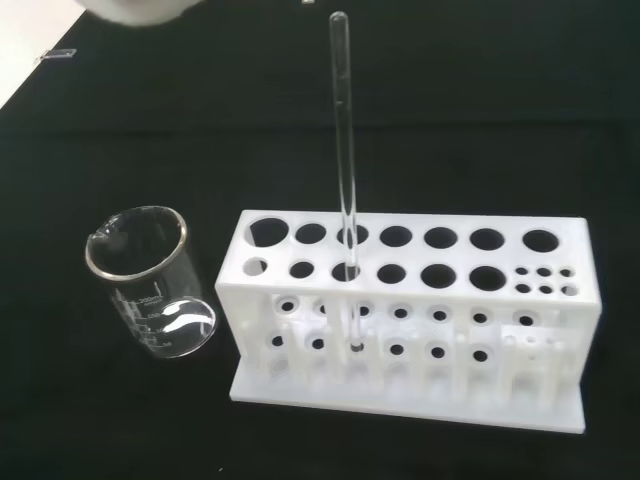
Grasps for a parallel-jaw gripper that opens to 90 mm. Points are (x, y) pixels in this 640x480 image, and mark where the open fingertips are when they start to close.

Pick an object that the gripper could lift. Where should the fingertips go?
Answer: [[87, 296], [208, 240]]

